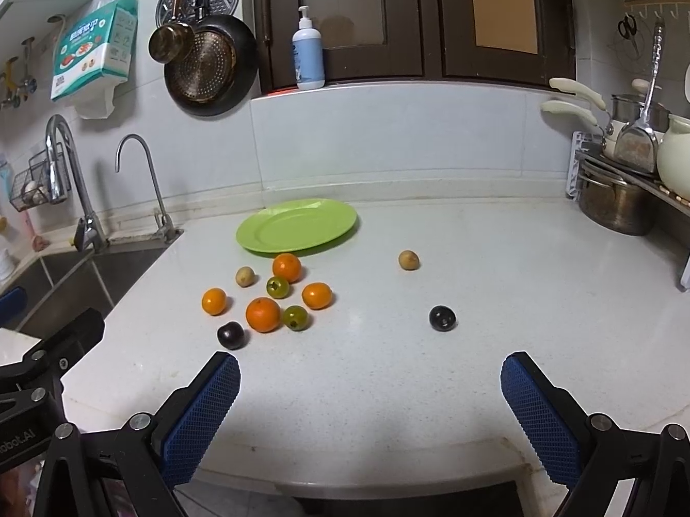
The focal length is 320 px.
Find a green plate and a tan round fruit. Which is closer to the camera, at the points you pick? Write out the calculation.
Green plate: pixel (295, 224), depth ≈ 57.8 cm
Tan round fruit: pixel (407, 259), depth ≈ 42.1 cm
Comparison: 42.1 < 57.8
Closer to the camera: tan round fruit
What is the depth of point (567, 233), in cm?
49.9
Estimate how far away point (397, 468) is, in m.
0.199
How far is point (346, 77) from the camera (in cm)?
60.5
